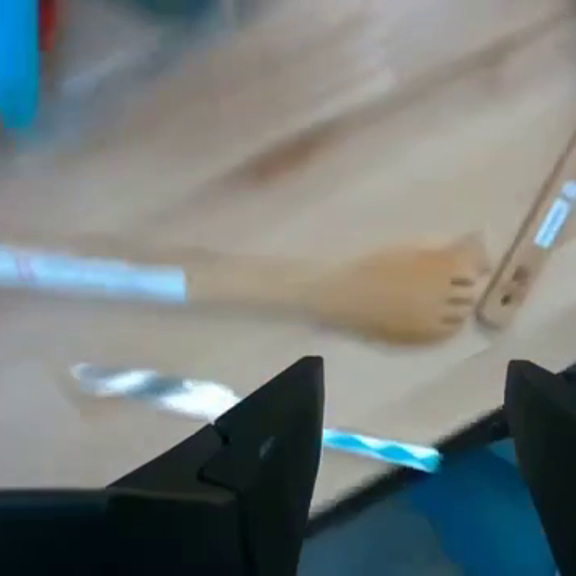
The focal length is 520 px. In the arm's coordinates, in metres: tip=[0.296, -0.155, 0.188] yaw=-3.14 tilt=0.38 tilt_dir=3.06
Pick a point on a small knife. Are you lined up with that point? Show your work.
Small knife: at (191, 396)
Spot straight below the gripper: (254, 208)
Error right in the picture ≈ -0.043 m
Error up in the picture ≈ -0.104 m
Picture right, in the arm's axes = (cos(yaw), sin(yaw)) = (cos(-3.14), sin(-3.14)) = (-1.000, -0.002)
Picture up, in the arm's axes = (-sin(yaw), cos(yaw)) = (0.002, -1.000)
Move = error right × picture right + error up × picture up = -0.043 × (-1.000, -0.002) + (-0.104) × (0.002, -1.000) = (0.043, 0.104) m
New position = tip + move = (0.296, -0.155) + (0.043, 0.104) = (0.339, -0.051) m
Distance to move = √(0.043² + 0.104²) = 0.113 m
Lined up (within 0.02 m)? 0.113 ≥ 0.02, so no
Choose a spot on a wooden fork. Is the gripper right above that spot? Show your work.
Wooden fork: at (378, 292)
Spot straight below the gripper: (254, 208)
Error right in the picture ≈ 0.065 m
Error up in the picture ≈ -0.051 m
Picture right, in the arm's axes = (cos(yaw), sin(yaw)) = (cos(-3.14), sin(-3.14)) = (-1.000, -0.002)
Picture up, in the arm's axes = (-sin(yaw), cos(yaw)) = (0.002, -1.000)
Move = error right × picture right + error up × picture up = 0.065 × (-1.000, -0.002) + (-0.051) × (0.002, -1.000) = (-0.065, 0.051) m
New position = tip + move = (0.296, -0.155) + (-0.065, 0.051) = (0.231, -0.104) m
Distance to move = √((-0.065)² + 0.051²) = 0.083 m
Lined up (within 0.02 m)? 0.083 ≥ 0.02, so no
